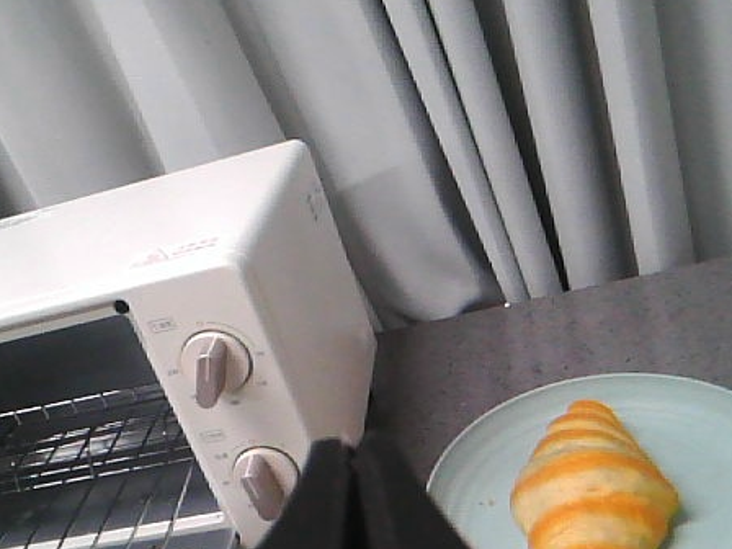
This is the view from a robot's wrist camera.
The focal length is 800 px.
Q1. Is the oven at [288, 280] at less than 20 cm from the camera?
A1. No.

Q2. The bread at [595, 507] is how far from the camera? [centimeters] Number only.
A2. 39.0

Q3. Tell me the distance from the camera to the surface at [293, 177]. [centimeters] Number only.
A3. 50.2

Q4. Which of the two, the surface at [548, 505] or the surface at [33, 72], is further from the camera?
A4. surface at [33, 72]

Q5. How far back from the lens is the surface at [280, 211]? [centimeters] Number only.
A5. 45.9

Q6. need distance the surface at [399, 250] to the bread at [595, 507]
[centimeters] Number only.
A6. 35.2

Q7. Estimate the camera's range to the surface at [286, 396]. [centimeters] Number only.
A7. 41.0

